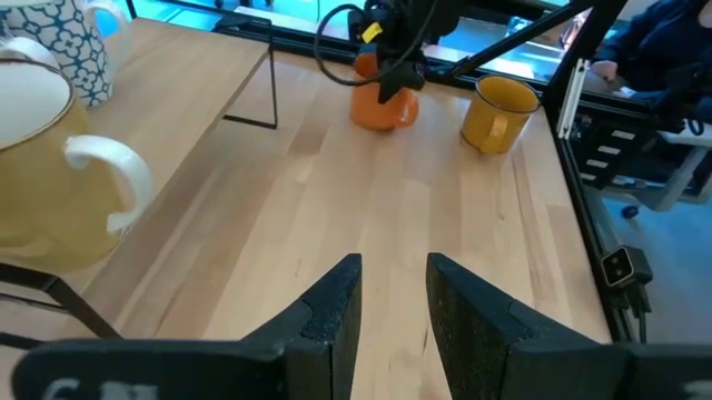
Starting at the middle of the photo, does the path to the blue-and-white patterned mug near <56, 22> head towards or away from the right border? Answer: Away from
If the hand sits mid-frame, which side of it, left or right, has less room to spare because of the blue-and-white patterned mug near <56, 22>? Answer: Left
Would a camera move just long enough to touch the handle near <87, 146> be too short to touch the blue-and-white patterned mug near <56, 22>? Answer: Yes
